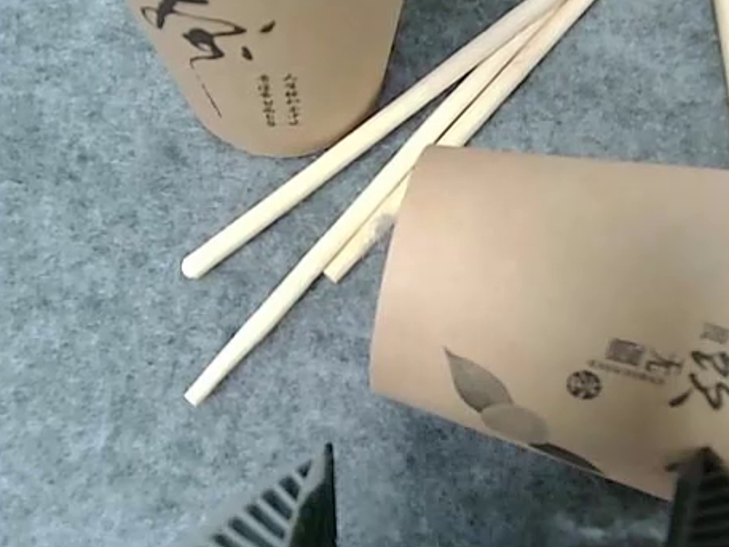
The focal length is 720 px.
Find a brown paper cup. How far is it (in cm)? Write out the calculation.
Location: (621, 318)
Opposite edges: (642, 488), (660, 166)
Size in the image = √((660 − 642)² + (488 − 166)²) = 323 px
Real size ≈ 5.0 cm
Distance = focal length × real size / size in the image = 720 × 5.0 / 323 = 11.1 cm
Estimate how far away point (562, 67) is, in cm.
18.6
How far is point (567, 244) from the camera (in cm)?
11.0
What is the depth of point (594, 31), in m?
0.189
